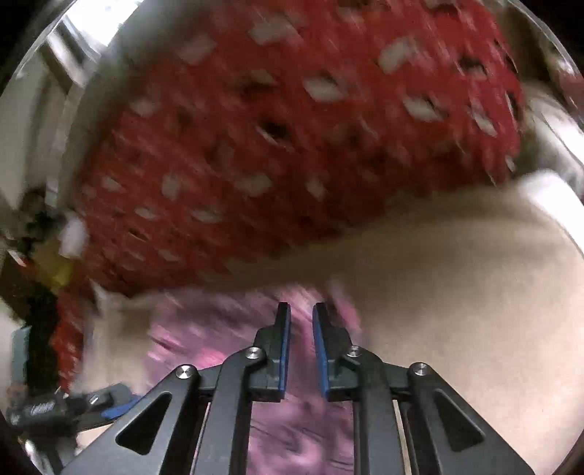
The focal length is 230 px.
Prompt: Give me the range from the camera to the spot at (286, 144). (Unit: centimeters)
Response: Roughly 21.3 cm.

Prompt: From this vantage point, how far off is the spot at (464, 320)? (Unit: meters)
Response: Roughly 0.117 m.

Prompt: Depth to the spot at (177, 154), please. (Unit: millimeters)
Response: Roughly 224 mm.

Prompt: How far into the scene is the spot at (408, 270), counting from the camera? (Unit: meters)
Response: Roughly 0.164 m.

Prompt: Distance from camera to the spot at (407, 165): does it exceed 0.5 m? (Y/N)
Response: N.

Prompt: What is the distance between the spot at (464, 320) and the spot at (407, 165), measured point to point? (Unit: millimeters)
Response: Roughly 170 mm.

